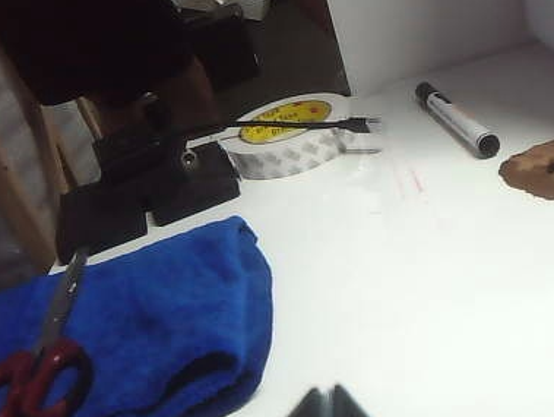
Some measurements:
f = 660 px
- the depth at pixel (297,198), in cm? Roughly is fine. Format: JSON
- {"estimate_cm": 51}
- Which of pixel (200,277) and pixel (506,335) is at the front, depth-wise? Format: JSON
- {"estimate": "pixel (506,335)"}
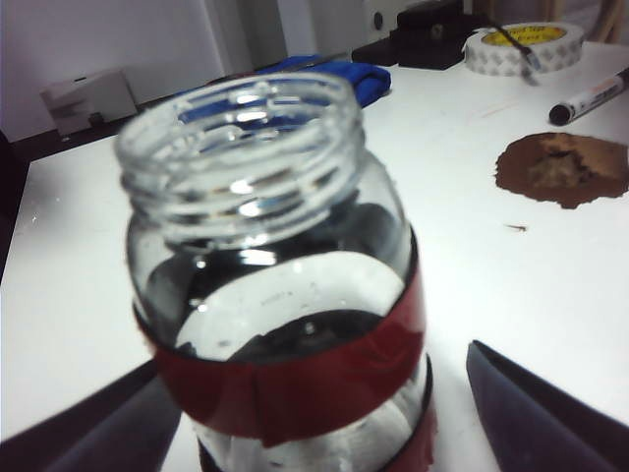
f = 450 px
- the depth at pixel (172,18), in cm? Roughly is fine. Format: JSON
- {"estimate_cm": 326}
- Which of pixel (94,195) and pixel (335,51) is at the front, depth-wise? Format: JSON
- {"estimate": "pixel (94,195)"}
